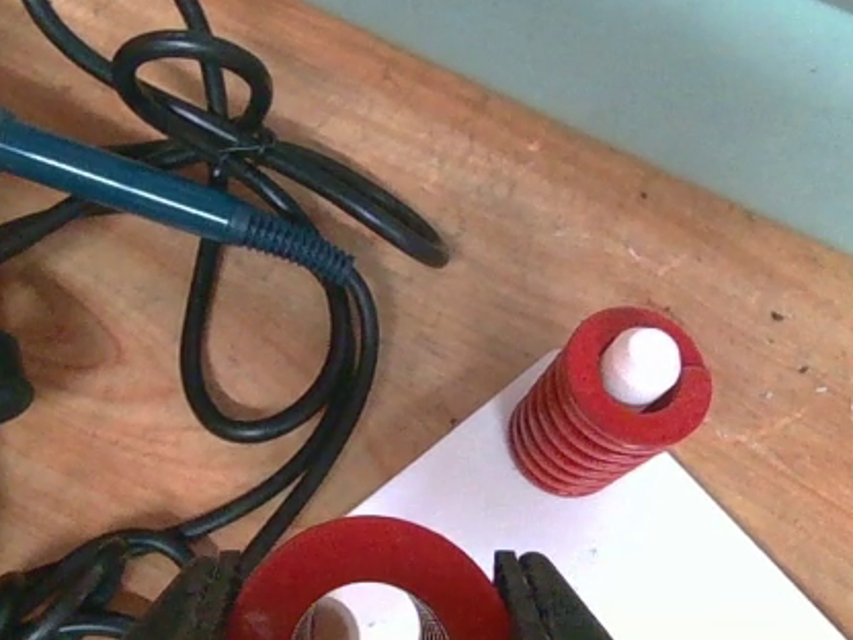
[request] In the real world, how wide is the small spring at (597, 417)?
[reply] Looks like 2.9 cm.
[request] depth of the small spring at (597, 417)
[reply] Roughly 15.4 cm.
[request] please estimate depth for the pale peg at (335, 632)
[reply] Roughly 18.2 cm.
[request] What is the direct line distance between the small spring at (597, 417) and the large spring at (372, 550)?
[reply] Around 7.9 cm, point to point.
